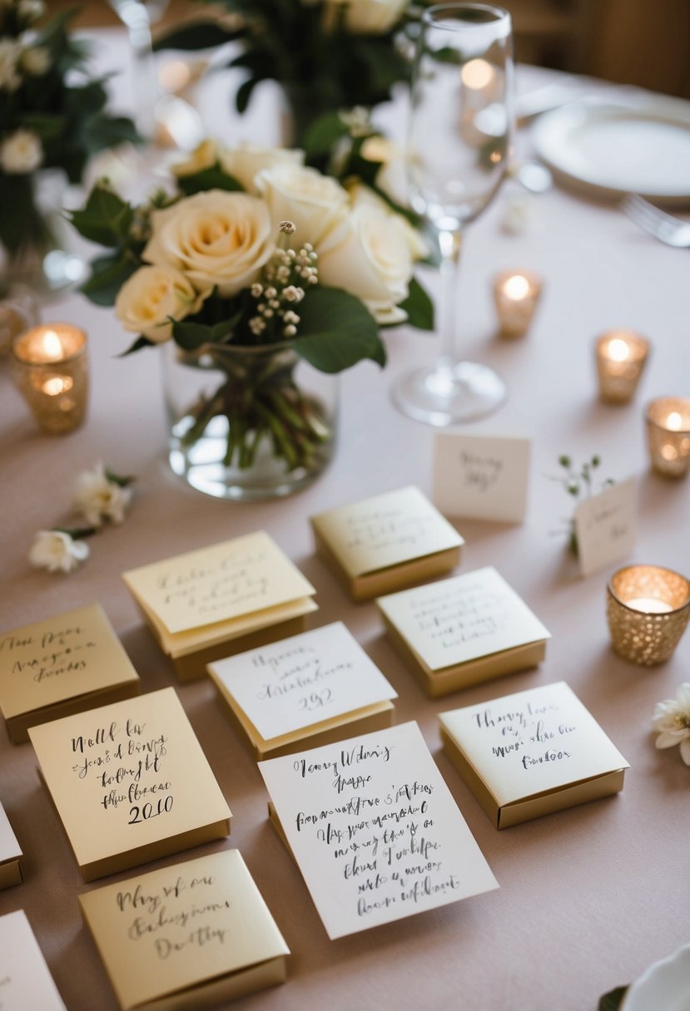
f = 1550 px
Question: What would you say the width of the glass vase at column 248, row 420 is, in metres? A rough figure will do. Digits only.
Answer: 0.10

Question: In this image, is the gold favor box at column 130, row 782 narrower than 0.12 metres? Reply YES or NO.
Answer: YES

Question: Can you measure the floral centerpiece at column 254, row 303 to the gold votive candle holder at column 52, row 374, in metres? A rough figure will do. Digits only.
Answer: 0.16

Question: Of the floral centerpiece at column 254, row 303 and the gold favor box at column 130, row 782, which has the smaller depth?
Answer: gold favor box

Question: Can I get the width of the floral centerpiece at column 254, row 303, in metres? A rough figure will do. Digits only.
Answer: 0.19

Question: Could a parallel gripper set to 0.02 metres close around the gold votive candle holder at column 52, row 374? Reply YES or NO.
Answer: NO

